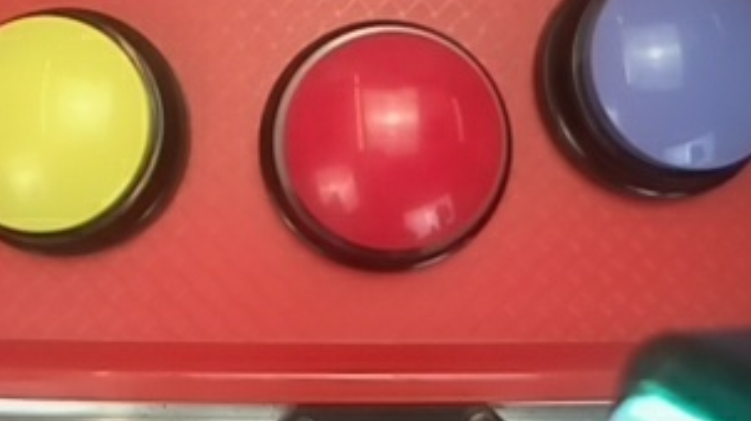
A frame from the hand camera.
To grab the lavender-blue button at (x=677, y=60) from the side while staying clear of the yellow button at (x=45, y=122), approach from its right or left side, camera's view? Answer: Right
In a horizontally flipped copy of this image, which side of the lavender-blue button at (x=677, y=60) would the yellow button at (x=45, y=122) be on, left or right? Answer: Right
